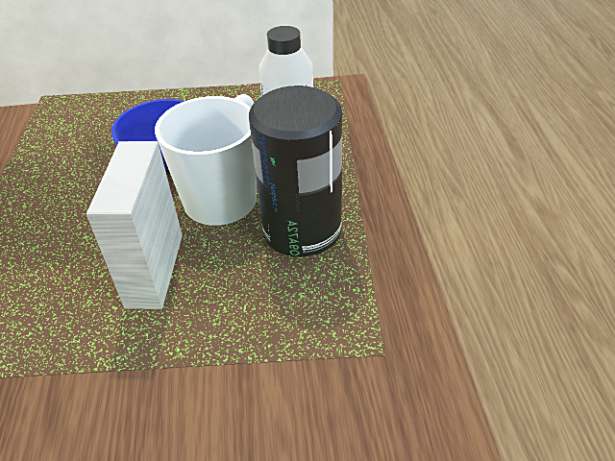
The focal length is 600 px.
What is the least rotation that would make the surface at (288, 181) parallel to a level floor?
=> Approx. 90°.
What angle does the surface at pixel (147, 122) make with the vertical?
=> Approx. 24°.
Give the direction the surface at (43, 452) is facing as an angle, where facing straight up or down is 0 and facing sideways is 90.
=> Approx. 0°.
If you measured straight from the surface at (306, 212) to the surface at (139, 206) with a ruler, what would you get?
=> Approx. 120 mm.
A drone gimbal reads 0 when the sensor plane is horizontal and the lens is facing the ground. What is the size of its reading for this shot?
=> Approx. 46°.
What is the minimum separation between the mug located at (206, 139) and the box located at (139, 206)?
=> Approx. 12 mm.
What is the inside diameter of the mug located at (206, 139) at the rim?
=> Approx. 74 mm.
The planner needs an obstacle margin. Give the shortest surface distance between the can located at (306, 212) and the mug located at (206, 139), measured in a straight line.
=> Approx. 12 mm.
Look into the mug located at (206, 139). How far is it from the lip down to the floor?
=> Approx. 74 mm.
